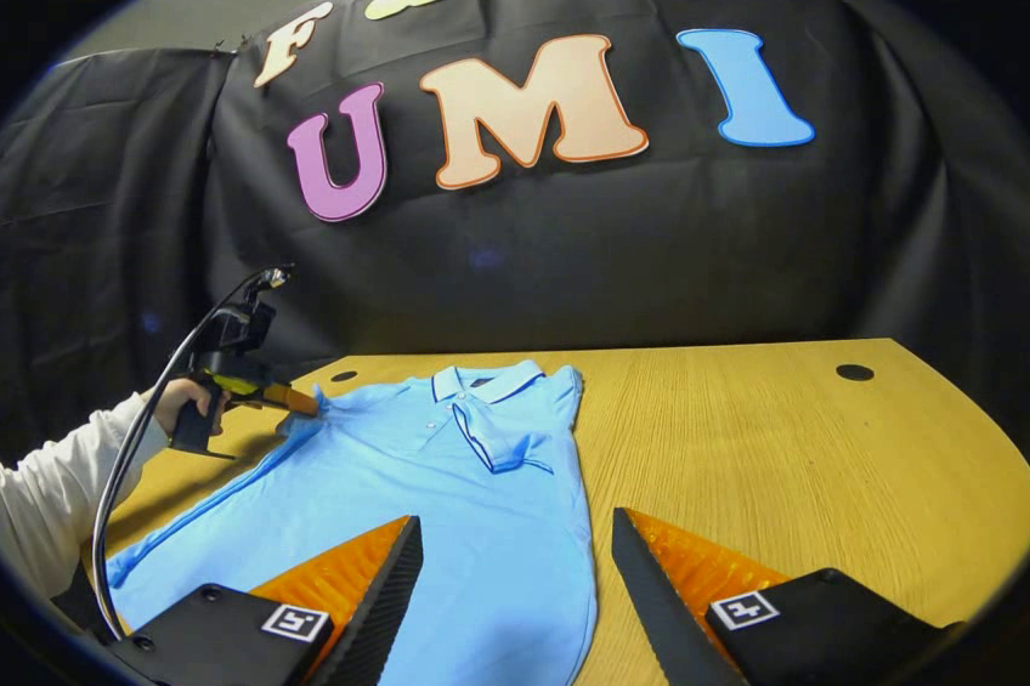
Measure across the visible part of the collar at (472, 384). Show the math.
True size: about 14.4 cm
Opposite edges: (433, 388), (533, 379)
Apparent size = sqrt((533 - 433)^2 + (388 - 379)^2) = 100 px
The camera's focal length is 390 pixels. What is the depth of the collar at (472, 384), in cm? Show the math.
Depth = focal length * true size / apparent size = 390 * 14.4 / 100 = 56.2 cm
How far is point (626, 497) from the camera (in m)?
0.276
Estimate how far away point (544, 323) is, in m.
0.667
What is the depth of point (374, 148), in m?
0.623
